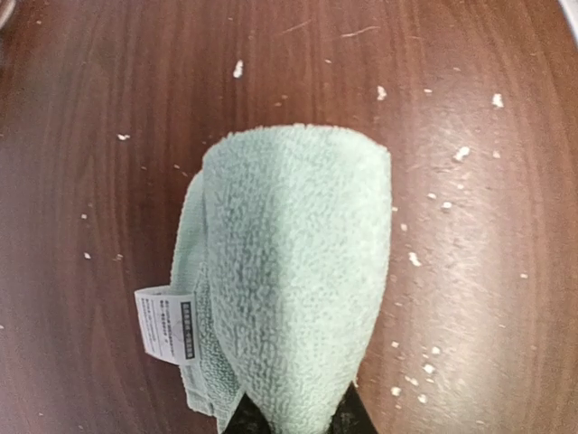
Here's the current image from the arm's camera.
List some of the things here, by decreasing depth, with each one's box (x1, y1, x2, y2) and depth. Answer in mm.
- white crumb: [233, 60, 244, 79]; 124 mm
- white crumb: [377, 86, 387, 101]; 114 mm
- white crumb: [453, 146, 471, 162]; 108 mm
- white crumb: [492, 93, 504, 108]; 105 mm

